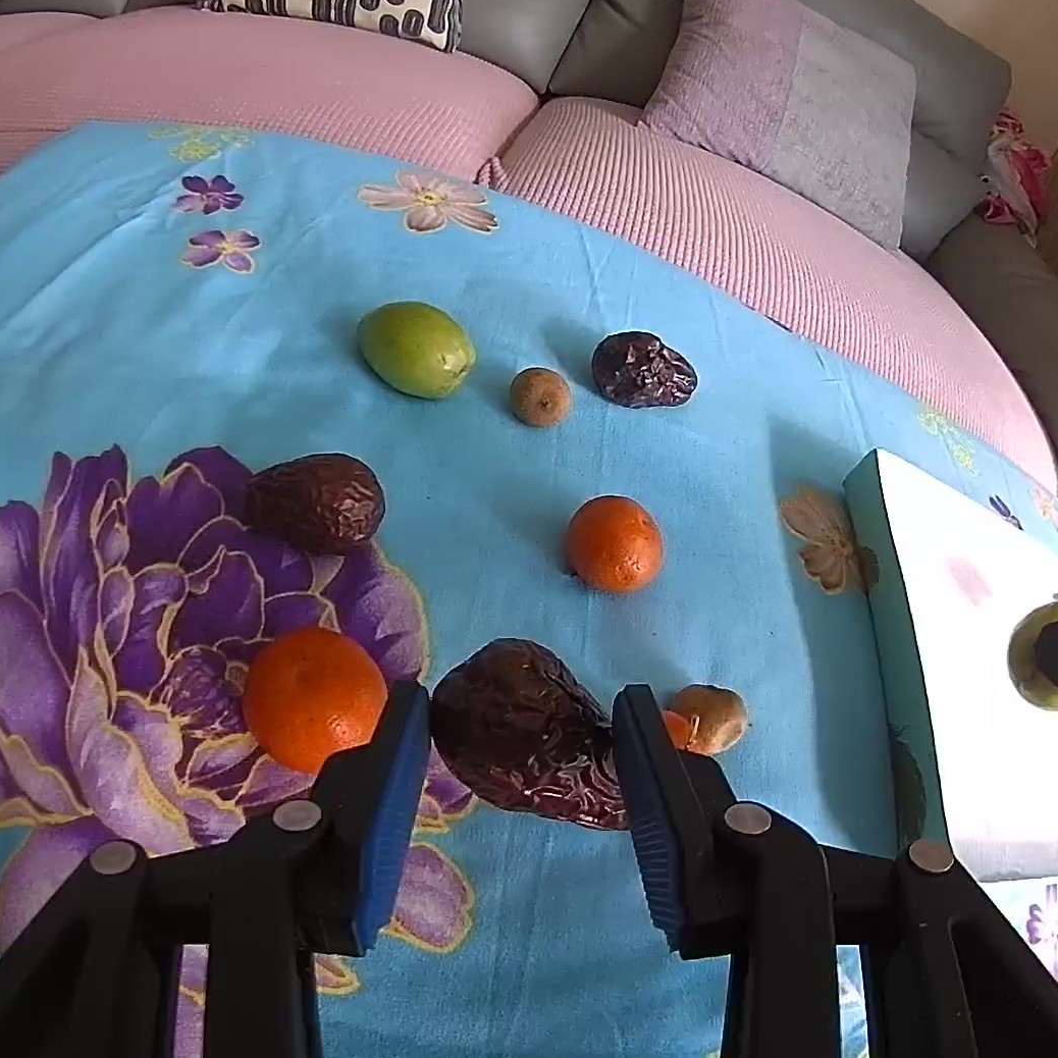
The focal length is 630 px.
Reading the picture as a north-up map, is the wrinkled brown date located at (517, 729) further north than the green fruit located at (415, 347)? -> No
If something is placed just right of the tangerine located at (313, 691) in the picture, is it on the side of the tangerine located at (313, 691) that faces the wrinkled brown date? -> Yes
A mislabeled point sits on the tangerine located at (313, 691) although it was supposed to mark the wrinkled brown date. Is the mistake an offset to the right or left? -> Left
If I tell someone to run a cable straight from the camera to one object, which needs less cable, the green fruit located at (415, 347) or the tangerine located at (313, 691)? -> The tangerine
